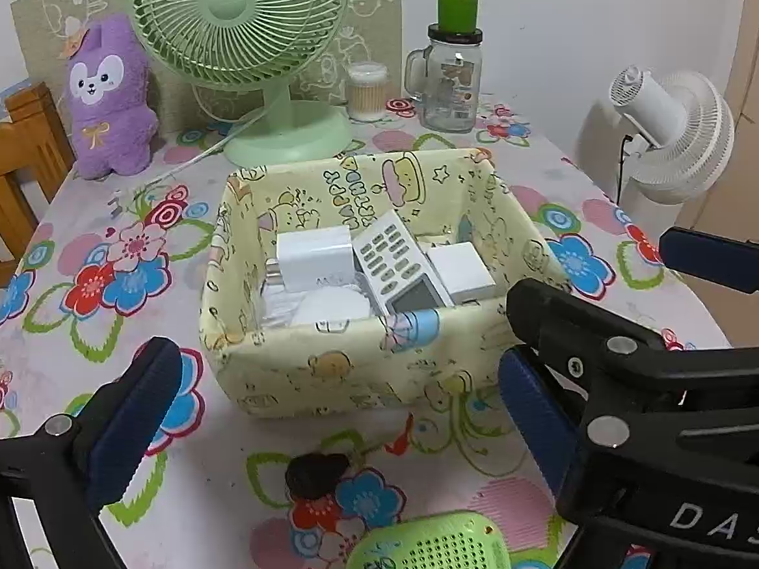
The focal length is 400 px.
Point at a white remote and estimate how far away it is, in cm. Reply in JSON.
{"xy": [403, 281], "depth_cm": 26.9}
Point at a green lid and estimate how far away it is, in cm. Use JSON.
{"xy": [457, 11], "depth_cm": 42.7}
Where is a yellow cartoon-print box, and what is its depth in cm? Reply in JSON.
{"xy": [450, 196], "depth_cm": 32.0}
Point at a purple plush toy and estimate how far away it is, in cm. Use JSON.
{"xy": [114, 125], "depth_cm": 45.7}
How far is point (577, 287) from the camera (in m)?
0.308
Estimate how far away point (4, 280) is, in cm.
61.5
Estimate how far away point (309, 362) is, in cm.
18.2
